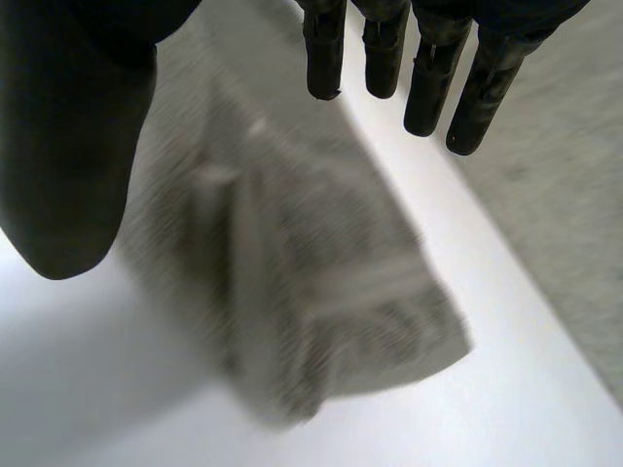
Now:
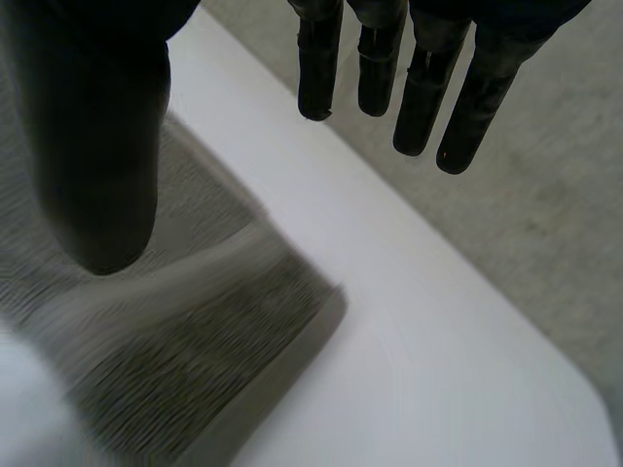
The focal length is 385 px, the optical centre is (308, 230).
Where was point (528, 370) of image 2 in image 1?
[596, 422]
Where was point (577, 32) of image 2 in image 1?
out of view
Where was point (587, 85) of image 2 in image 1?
out of view
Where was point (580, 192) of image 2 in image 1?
out of view
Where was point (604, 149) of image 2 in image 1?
out of view
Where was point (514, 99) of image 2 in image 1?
out of view
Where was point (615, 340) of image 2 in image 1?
out of view
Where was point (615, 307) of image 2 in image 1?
out of view
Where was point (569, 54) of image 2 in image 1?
out of view
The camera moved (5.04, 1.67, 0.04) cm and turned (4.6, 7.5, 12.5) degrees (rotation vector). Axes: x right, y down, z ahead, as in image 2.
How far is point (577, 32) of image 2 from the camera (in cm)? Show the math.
Match in image 1: out of view, so can't triangulate
Estimated depth ≈ 49.5 cm
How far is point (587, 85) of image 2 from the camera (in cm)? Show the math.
Match in image 1: out of view, so can't triangulate
Estimated depth ≈ 50.1 cm
